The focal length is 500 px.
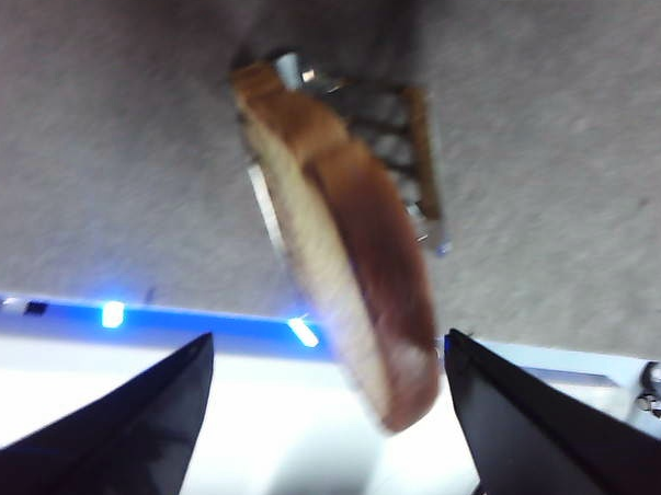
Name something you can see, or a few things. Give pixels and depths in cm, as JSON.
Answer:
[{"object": "bread", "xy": [343, 246], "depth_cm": 14.0}, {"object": "rack", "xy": [417, 148], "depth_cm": 27.4}]

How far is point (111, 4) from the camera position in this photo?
19.5 cm

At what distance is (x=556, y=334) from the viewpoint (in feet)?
1.289

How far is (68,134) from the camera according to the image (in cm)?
20.6

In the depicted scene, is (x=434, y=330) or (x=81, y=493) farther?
(x=434, y=330)

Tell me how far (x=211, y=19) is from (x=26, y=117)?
84 millimetres

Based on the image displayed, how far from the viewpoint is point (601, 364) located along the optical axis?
0.451 metres

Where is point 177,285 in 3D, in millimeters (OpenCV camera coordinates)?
(-77, 19, 251)

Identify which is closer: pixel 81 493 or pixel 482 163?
pixel 81 493

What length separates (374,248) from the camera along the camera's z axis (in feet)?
0.458

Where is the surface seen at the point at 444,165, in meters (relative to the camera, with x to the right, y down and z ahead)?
(0.066, -0.047, 0.287)

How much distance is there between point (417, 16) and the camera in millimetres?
245

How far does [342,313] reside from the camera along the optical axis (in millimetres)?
171

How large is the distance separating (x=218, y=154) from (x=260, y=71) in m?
0.044

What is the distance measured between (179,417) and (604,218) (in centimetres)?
34.8

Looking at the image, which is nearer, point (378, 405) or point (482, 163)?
point (378, 405)

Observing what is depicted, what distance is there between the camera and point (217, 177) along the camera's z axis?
0.238m

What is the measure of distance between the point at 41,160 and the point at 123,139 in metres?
0.033
